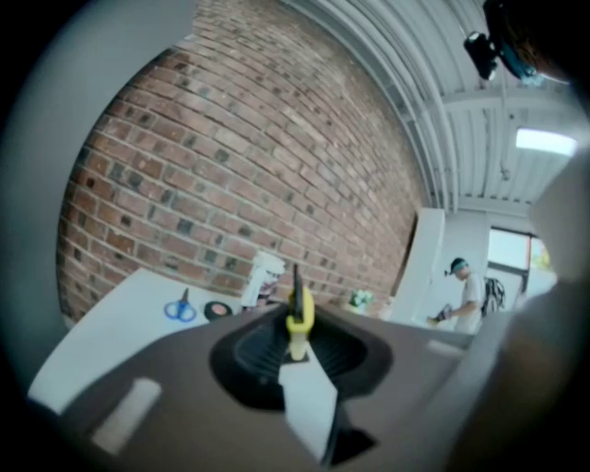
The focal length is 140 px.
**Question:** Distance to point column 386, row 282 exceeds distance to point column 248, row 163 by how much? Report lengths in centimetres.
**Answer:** It's 69.6 centimetres farther away.

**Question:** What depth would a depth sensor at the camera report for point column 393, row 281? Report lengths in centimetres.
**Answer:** It's roughly 118.2 centimetres from the lens.

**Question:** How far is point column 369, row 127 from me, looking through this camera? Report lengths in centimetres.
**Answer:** The camera is 67.0 centimetres from point column 369, row 127.

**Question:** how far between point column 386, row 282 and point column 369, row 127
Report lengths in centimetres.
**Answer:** Estimated: 122.2 centimetres.

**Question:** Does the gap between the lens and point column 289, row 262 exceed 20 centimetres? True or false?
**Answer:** true

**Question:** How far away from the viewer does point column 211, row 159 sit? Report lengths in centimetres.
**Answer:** Approximately 33.8 centimetres.

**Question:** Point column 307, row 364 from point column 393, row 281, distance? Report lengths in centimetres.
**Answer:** That's roughly 133.1 centimetres.

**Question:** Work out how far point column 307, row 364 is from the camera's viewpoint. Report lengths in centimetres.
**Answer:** I'd say 24.8 centimetres.

